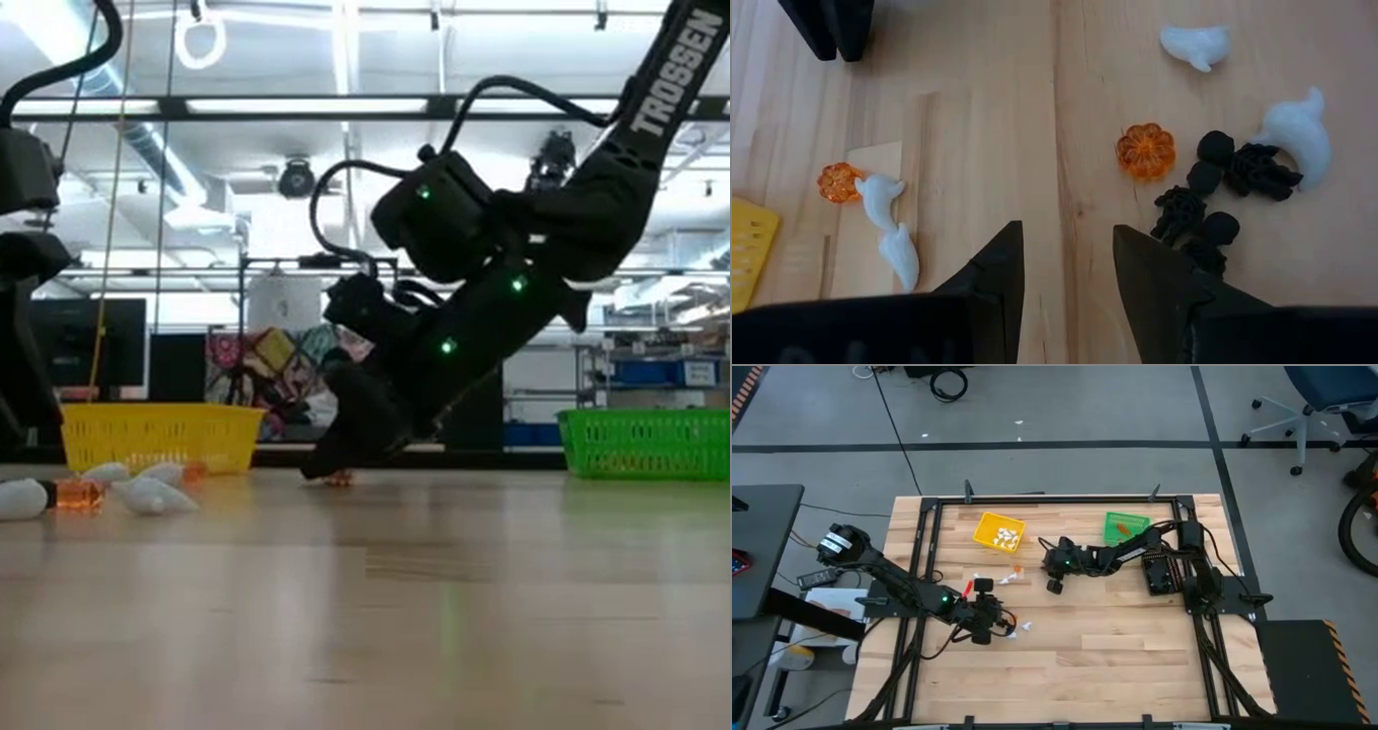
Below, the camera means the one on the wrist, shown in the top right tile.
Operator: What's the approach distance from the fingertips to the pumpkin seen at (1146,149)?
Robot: ~0.031 meters
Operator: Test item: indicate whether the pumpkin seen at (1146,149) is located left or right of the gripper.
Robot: right
